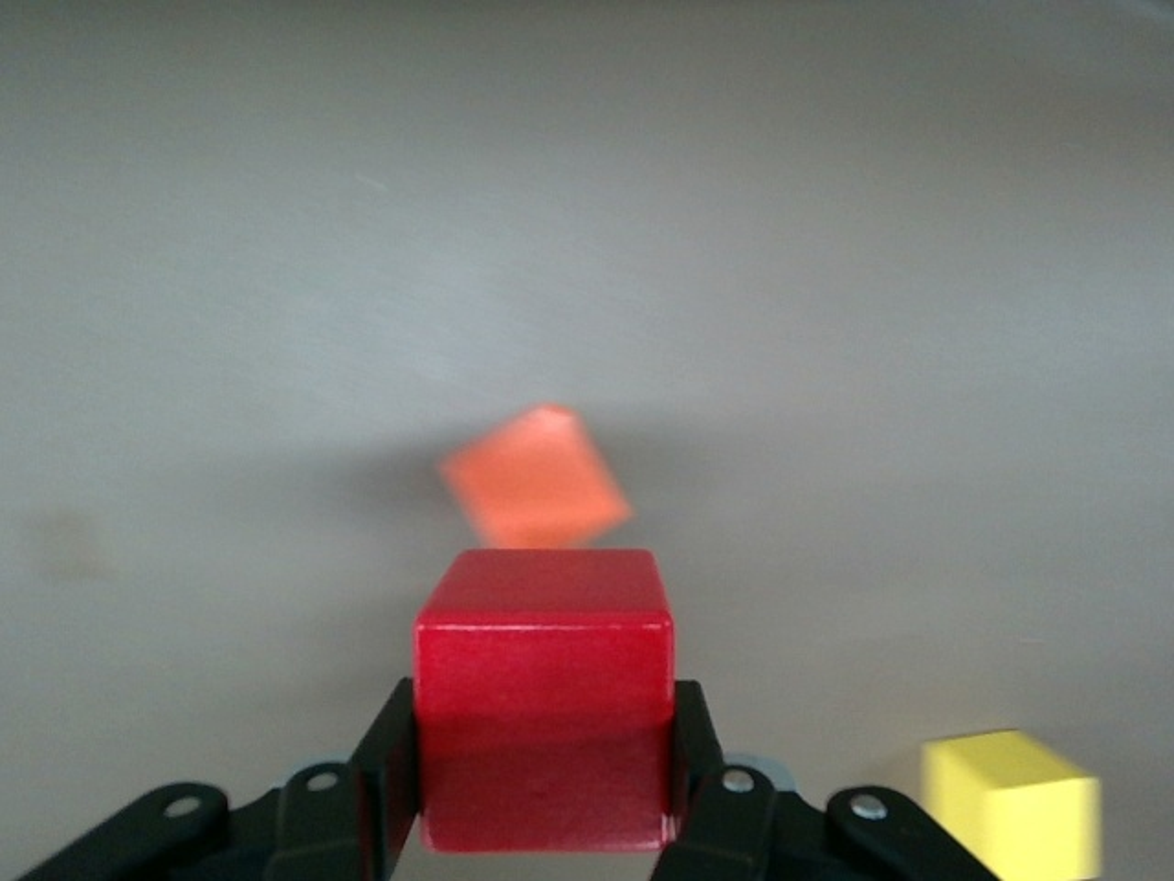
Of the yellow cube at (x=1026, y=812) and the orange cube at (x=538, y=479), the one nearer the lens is the orange cube.
